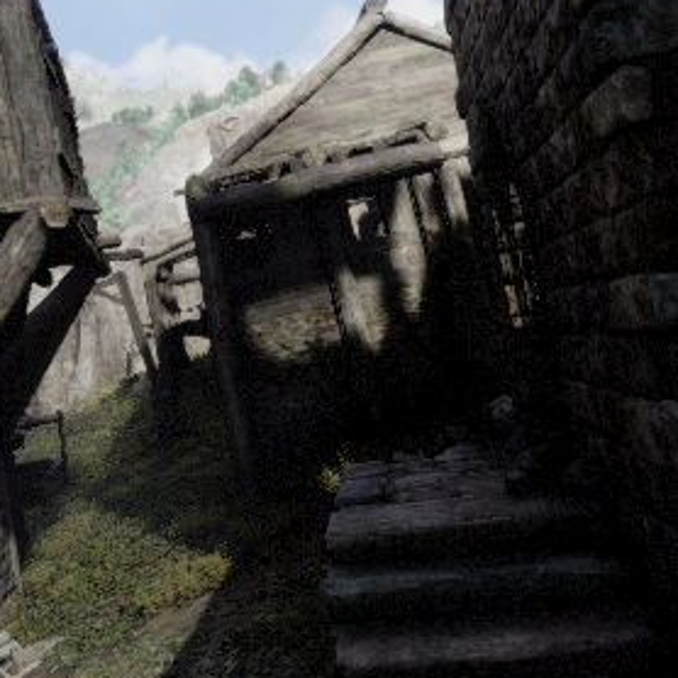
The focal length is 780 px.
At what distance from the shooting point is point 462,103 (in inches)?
422

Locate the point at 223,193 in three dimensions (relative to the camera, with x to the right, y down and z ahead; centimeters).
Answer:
(-215, -265, 1384)

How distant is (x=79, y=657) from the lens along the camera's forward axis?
8.82m

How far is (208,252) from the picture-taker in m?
13.7

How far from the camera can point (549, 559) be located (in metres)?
6.75

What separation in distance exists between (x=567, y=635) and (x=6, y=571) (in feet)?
28.2

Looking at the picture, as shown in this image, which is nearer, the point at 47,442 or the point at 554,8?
the point at 554,8

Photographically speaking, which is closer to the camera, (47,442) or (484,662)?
(484,662)

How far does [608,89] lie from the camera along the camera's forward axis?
498 cm

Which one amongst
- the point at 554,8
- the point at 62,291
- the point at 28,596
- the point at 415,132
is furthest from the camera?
the point at 415,132

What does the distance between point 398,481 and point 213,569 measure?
286cm

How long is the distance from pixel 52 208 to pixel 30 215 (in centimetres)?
28

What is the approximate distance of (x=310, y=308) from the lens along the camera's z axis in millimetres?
16091

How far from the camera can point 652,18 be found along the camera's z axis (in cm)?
487

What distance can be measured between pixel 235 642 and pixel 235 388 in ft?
19.0

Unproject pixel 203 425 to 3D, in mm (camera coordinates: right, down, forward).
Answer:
(-3759, 2302, 20974)

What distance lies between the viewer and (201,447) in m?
19.2

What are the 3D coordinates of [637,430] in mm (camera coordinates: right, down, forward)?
(1937, 586, 5656)

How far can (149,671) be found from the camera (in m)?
7.93

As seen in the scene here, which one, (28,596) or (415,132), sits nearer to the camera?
(28,596)

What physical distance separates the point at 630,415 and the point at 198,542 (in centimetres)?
813

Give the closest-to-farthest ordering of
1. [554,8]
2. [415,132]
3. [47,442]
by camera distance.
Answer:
[554,8] < [415,132] < [47,442]

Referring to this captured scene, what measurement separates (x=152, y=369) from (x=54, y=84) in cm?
1249
